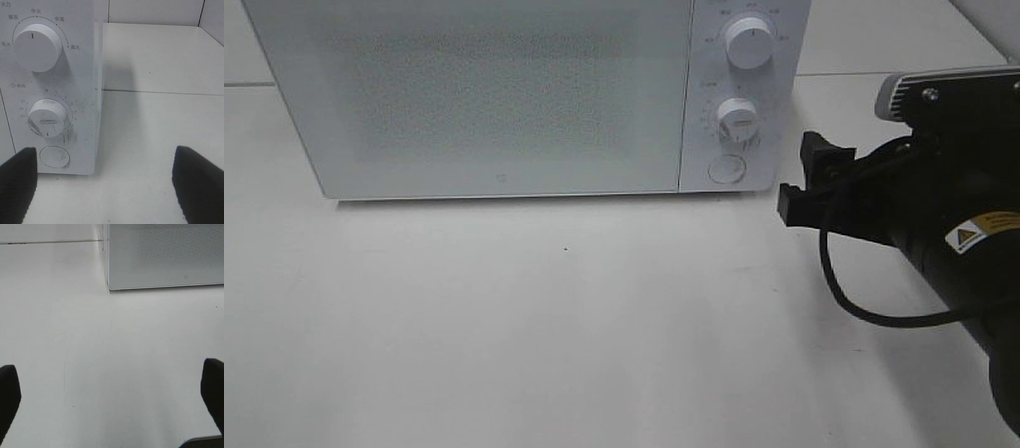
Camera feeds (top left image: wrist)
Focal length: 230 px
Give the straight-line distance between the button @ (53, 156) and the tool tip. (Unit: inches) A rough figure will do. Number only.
7
